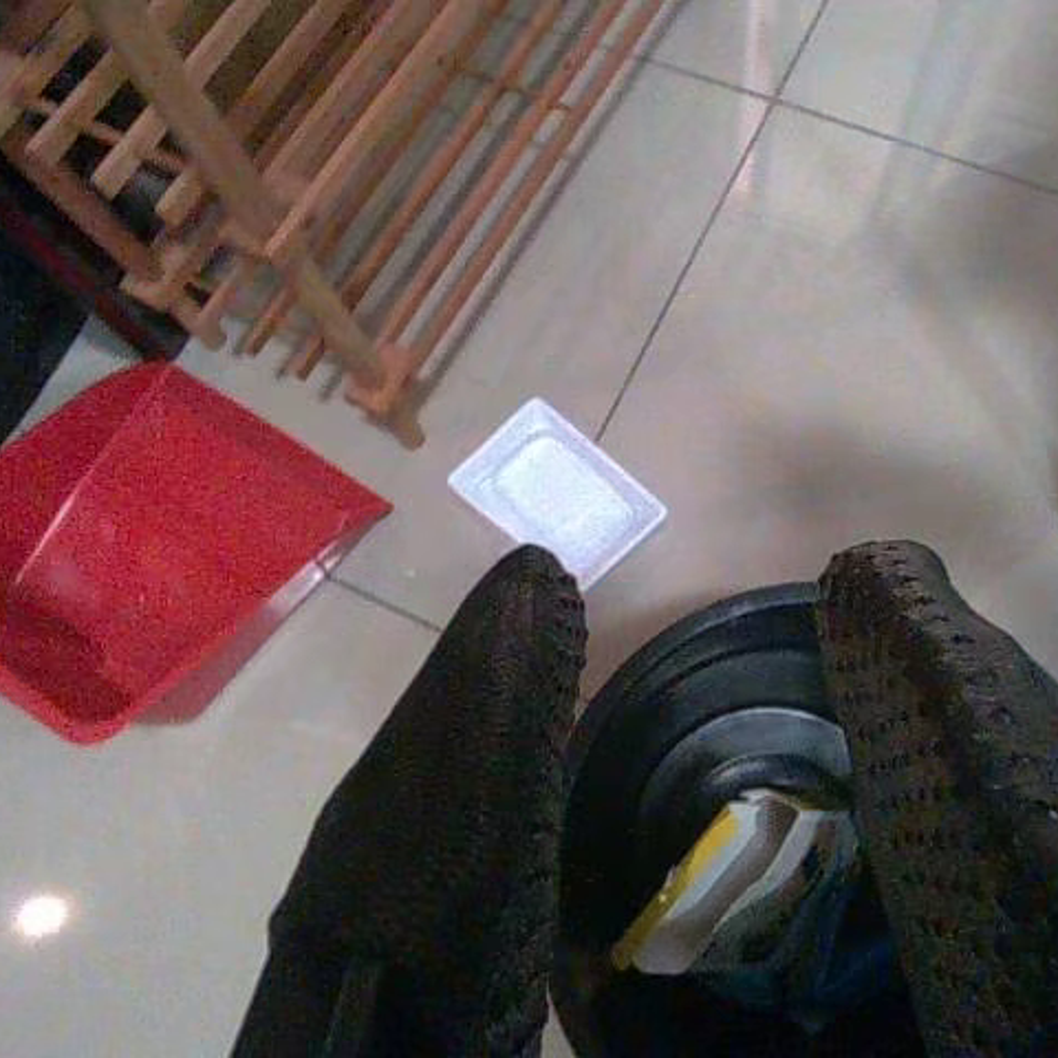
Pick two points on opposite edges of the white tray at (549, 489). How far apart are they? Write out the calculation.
True size ≈ 14.7 cm
Endpoints: (488, 437), (627, 556)
Apparent size = √((627 - 488)² + (556 - 437)²) = 183 px
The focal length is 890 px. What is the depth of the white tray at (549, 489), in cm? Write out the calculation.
Depth = focal length · true size / apparent size = 890 · 14.7 / 183 = 71.5 cm
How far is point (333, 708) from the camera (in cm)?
63.9
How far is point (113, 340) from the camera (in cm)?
73.2
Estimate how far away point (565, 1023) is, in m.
0.39
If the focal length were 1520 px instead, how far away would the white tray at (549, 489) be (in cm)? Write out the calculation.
Depth = focal length · true size / apparent size = 1520 · 14.7 / 183 = 122.1 cm
